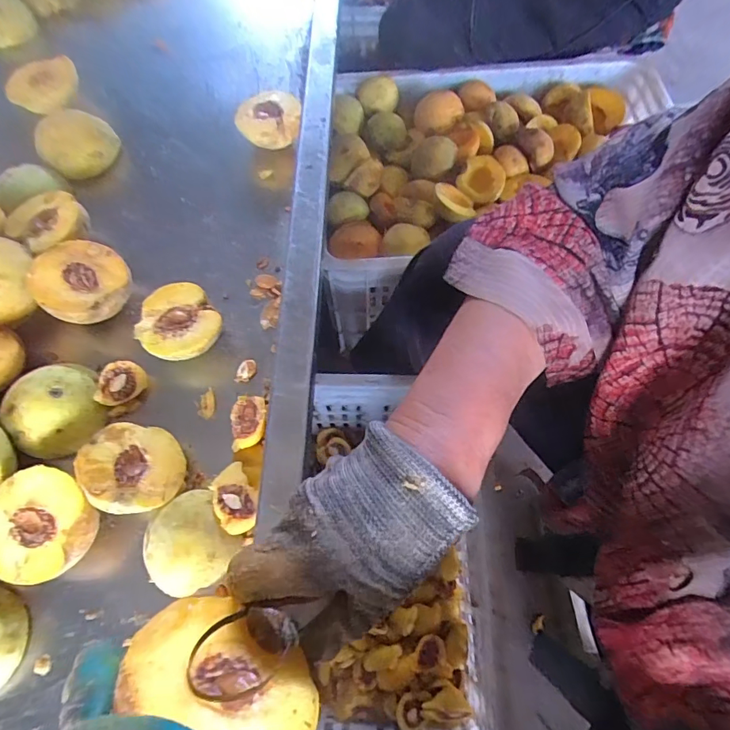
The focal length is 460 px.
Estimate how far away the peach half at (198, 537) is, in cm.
29.9
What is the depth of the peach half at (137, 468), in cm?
31.1
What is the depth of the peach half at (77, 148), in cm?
43.8
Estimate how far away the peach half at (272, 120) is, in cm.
45.2
